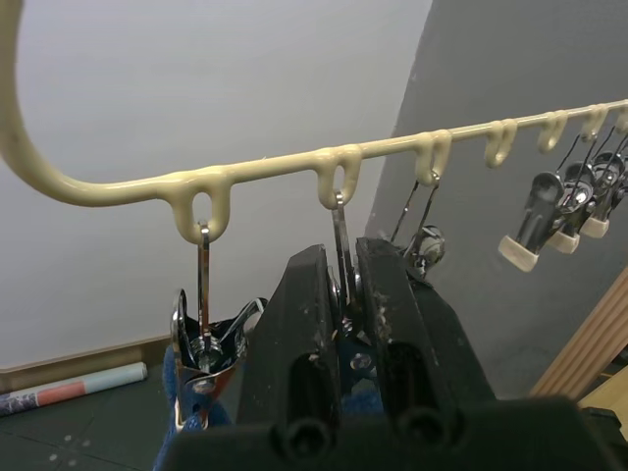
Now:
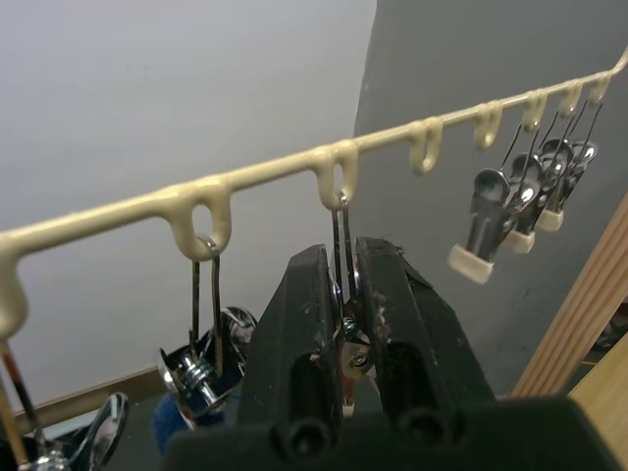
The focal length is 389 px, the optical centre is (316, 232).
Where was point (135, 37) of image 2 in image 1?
[198, 18]
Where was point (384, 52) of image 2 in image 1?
[435, 44]
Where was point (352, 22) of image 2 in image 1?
[406, 11]
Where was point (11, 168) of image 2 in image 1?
[78, 135]
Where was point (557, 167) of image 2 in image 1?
[609, 177]
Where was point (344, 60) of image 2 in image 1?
[395, 49]
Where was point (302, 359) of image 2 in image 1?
on the gripper
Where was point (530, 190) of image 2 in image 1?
[583, 194]
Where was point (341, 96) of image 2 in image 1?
[388, 85]
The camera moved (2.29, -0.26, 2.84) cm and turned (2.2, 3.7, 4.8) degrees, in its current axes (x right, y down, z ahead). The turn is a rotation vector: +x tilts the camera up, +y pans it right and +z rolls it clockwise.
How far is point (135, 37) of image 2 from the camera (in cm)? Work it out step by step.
Match in image 1: (198, 18)
Lens distortion: small
With the camera's turn undone = (198, 18) rotated by (-2.2, -3.7, -4.8) degrees = (156, 44)
Disparity in x = 156 − 135 = 21 px
Pixels from centre = 156 − 316 = -160 px
Depth = (focal length × move right − pixels from centre × move ahead) ÷ disparity = (389 × 2.29 − (-160) × 2.84) ÷ 21 = (890.81 − (-454.4)) ÷ 21 = 1345.21 ÷ 21 = 64.1 cm
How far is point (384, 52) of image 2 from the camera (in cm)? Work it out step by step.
Match in image 1: (435, 44)
Lens distortion: small
With the camera's turn undone = (435, 44) rotated by (-2.2, -3.7, -4.8) degrees = (391, 57)
Disparity in x = 391 − 384 = 7 px, too small to triangulate
Depth ≈ 83.3 cm
